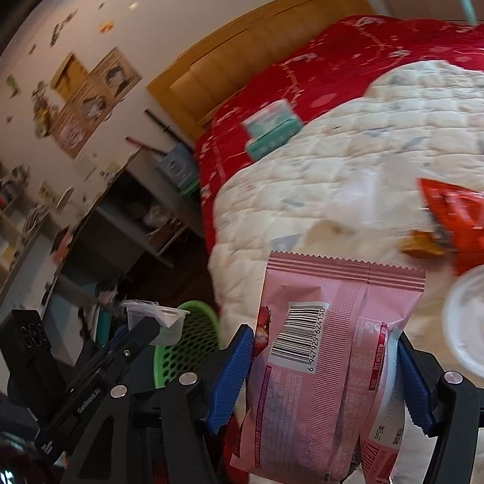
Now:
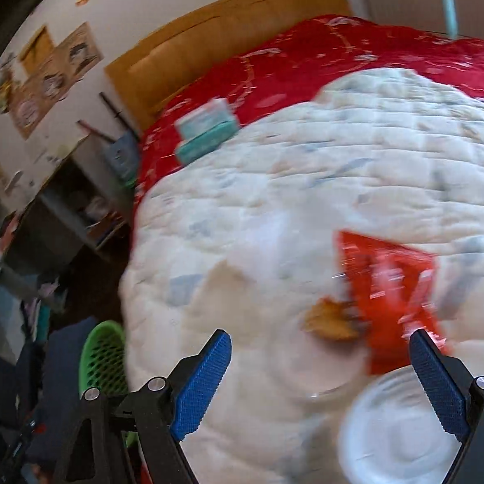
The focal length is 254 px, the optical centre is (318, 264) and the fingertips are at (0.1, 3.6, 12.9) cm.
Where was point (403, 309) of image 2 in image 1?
[474, 224]
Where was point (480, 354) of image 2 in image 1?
out of view
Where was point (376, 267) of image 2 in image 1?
[449, 199]
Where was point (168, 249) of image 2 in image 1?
[260, 221]
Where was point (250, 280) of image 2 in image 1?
[347, 231]
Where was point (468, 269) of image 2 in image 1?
out of view
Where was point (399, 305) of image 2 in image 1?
[471, 221]
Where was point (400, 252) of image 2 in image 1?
[464, 193]
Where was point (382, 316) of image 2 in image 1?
[460, 228]
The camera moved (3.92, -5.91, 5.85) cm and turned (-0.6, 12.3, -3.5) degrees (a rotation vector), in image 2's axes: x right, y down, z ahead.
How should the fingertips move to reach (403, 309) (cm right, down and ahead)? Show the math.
Match in image 1: (474, 224)
Lens distortion: too large to triangulate
Estimated depth ≈ 15.1 cm
Right of the camera ≈ 5.3 cm
Down from the camera ≈ 2.8 cm
Offset = (right, down, depth) - fingertips = (5.3, 2.8, 15.1) - (0.1, 3.6, 12.9) = (5.2, -0.8, 2.2) cm
Between the fingers? no
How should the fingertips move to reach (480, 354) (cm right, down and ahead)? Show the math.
Match in image 1: out of view, so can't triangulate
Estimated depth ≈ 14.5 cm
Right of the camera ≈ 11.5 cm
Down from the camera ≈ 6.3 cm
Offset = (right, down, depth) - fingertips = (11.5, 6.3, 14.5) - (0.1, 3.6, 12.9) = (11.4, 2.7, 1.6) cm
Between the fingers? no
